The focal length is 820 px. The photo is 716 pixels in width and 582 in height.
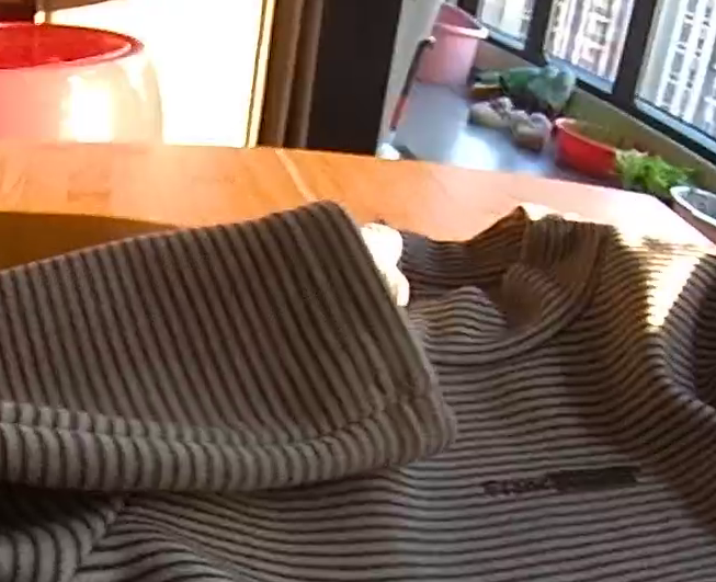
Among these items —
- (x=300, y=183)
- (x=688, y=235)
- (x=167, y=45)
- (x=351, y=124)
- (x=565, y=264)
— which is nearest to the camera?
(x=565, y=264)

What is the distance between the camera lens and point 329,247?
0.22m

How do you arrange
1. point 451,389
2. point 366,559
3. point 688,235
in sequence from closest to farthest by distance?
point 366,559
point 451,389
point 688,235

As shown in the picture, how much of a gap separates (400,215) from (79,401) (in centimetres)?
25.8

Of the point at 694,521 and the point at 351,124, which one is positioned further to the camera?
the point at 351,124

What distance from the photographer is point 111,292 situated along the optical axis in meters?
0.20

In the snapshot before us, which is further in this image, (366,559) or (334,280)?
(334,280)

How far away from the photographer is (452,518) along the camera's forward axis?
0.20 meters

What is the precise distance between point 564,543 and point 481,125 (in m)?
2.90

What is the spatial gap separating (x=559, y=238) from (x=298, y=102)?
2.830 ft

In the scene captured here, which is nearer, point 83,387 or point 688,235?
point 83,387

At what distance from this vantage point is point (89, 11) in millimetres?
757

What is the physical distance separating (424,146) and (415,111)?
0.43m

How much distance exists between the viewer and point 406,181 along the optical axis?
0.46 metres

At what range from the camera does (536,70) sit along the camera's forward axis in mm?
3243

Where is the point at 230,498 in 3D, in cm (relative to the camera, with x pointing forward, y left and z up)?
(18.1, 2.9, -4.7)

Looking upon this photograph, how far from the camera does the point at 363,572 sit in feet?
0.58

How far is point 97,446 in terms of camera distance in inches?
6.13

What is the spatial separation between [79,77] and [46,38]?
0.411 ft

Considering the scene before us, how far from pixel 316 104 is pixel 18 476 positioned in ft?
4.23

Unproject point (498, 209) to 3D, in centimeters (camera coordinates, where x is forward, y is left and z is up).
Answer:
(45.6, -7.8, 4.7)

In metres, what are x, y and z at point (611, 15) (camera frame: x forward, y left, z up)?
(3.082, -1.025, 1.139)

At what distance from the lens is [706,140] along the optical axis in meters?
2.57
